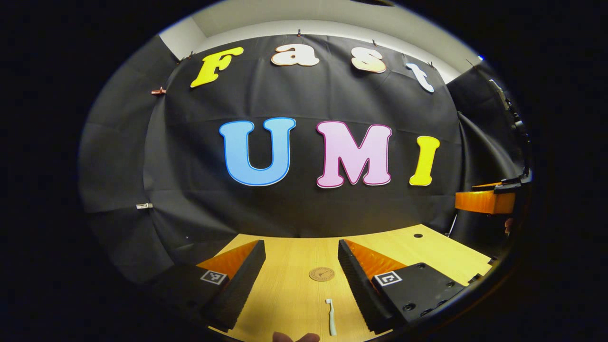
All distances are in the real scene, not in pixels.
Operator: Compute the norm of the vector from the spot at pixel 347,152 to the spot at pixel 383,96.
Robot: 397 mm
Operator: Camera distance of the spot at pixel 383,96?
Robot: 583 mm
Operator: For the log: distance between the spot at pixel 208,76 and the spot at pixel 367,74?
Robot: 856 mm
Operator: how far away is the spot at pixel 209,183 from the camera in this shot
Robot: 604 mm
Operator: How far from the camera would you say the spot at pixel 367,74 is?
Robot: 566 mm
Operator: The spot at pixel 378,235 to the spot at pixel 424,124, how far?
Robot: 747 mm
